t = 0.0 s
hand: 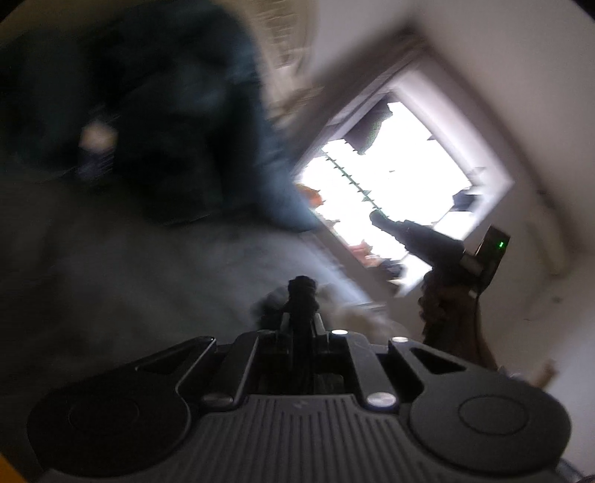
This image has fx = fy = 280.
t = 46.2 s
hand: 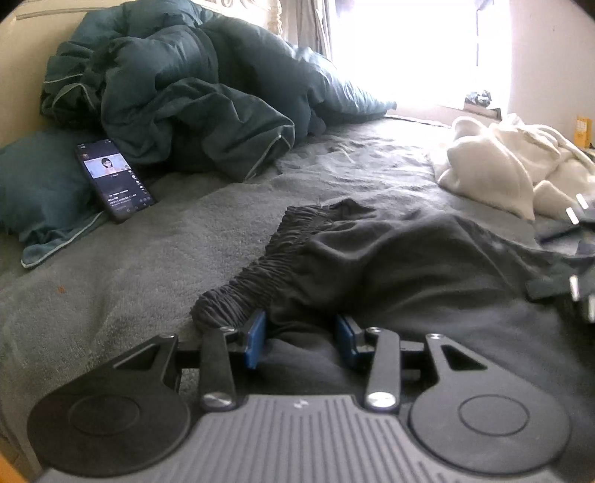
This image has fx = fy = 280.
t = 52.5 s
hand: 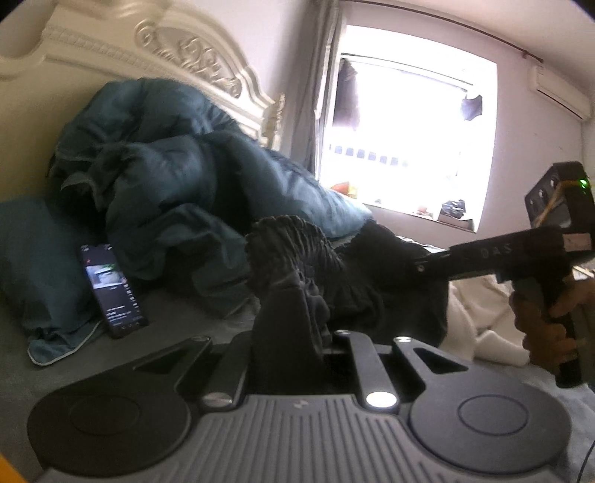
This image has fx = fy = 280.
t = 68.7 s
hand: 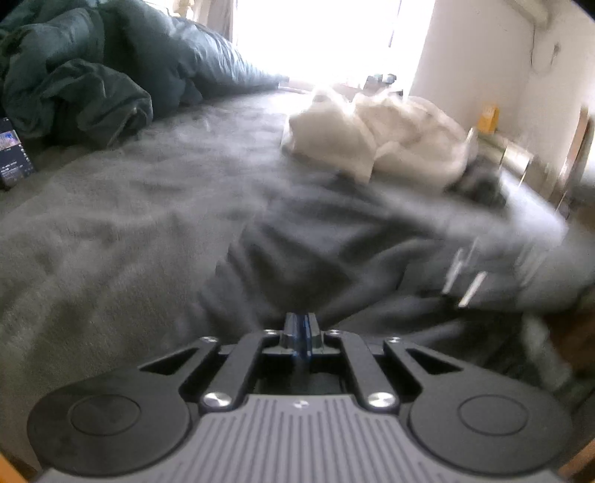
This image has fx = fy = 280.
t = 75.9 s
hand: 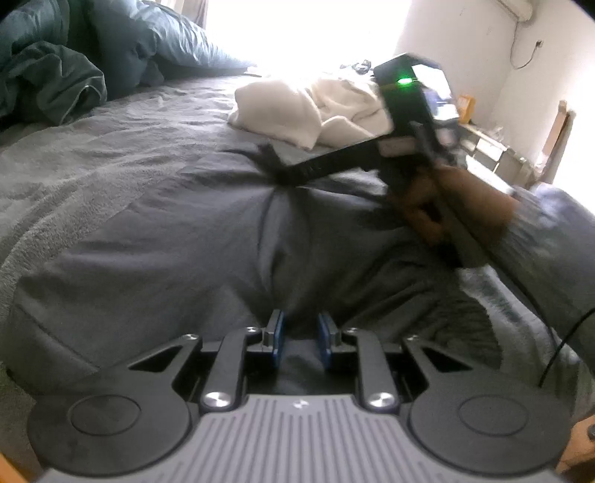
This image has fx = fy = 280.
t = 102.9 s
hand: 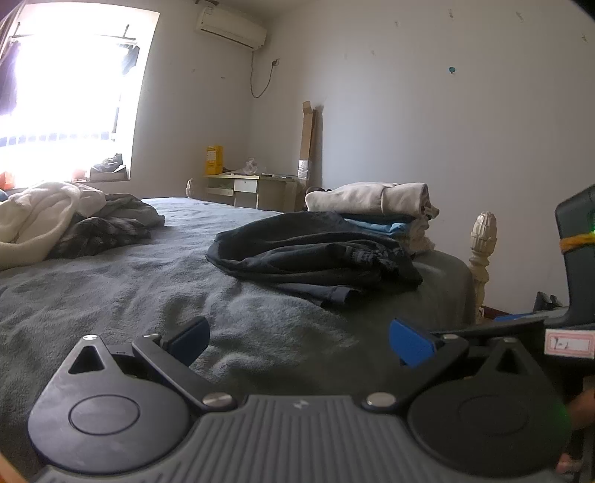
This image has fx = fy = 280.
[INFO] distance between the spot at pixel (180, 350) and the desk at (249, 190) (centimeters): 205
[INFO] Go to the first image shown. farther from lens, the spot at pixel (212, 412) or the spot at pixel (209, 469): spot at pixel (212, 412)
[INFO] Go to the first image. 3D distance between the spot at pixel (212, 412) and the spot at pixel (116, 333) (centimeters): 19
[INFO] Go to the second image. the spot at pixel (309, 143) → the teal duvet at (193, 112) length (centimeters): 30
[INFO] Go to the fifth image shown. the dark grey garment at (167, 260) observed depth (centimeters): 14
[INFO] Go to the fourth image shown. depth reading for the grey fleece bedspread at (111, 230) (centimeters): 19
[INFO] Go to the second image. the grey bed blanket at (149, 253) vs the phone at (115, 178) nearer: grey bed blanket
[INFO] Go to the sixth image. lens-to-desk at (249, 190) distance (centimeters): 205
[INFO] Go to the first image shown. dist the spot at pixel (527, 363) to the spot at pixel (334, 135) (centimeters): 273
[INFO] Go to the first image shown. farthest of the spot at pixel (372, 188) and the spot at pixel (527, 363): spot at pixel (372, 188)
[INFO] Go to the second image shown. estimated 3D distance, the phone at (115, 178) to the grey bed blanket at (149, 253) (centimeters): 19
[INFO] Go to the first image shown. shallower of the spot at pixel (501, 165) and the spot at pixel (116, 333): spot at pixel (116, 333)
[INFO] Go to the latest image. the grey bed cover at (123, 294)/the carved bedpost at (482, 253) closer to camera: grey bed cover
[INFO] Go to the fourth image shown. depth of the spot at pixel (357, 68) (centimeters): 215
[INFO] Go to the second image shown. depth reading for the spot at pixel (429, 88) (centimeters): 205
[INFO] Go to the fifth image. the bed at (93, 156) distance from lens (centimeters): 23
